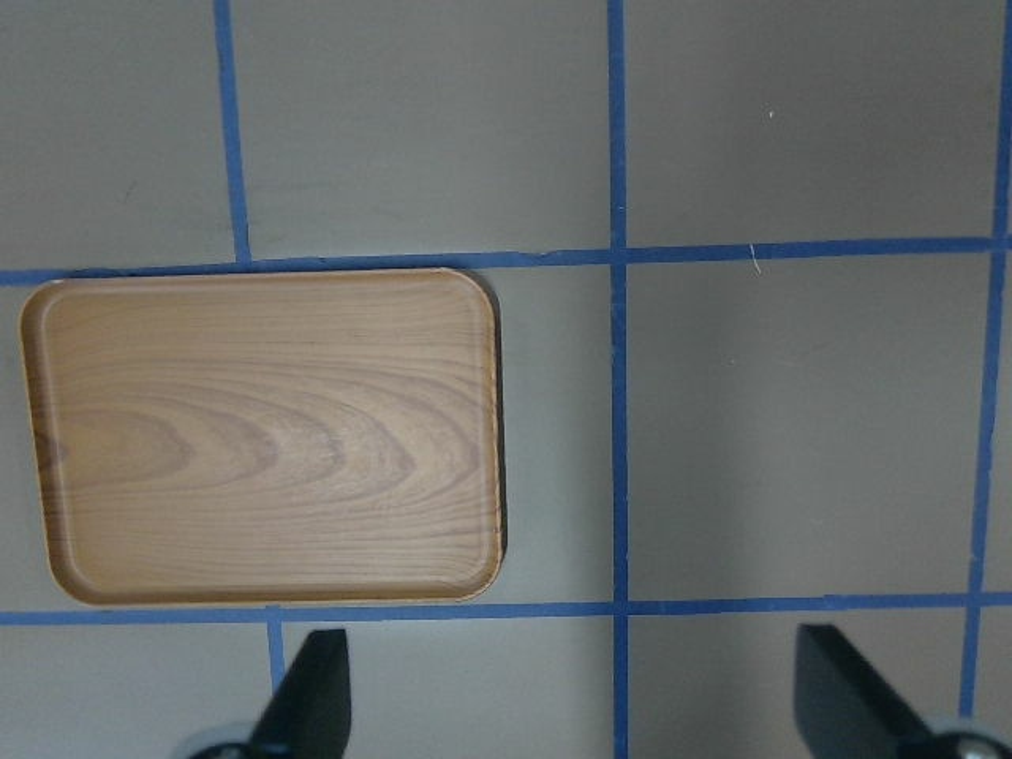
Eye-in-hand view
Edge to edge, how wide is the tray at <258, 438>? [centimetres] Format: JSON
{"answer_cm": 31.2}
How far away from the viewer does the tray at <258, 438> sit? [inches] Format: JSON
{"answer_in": 19.4}
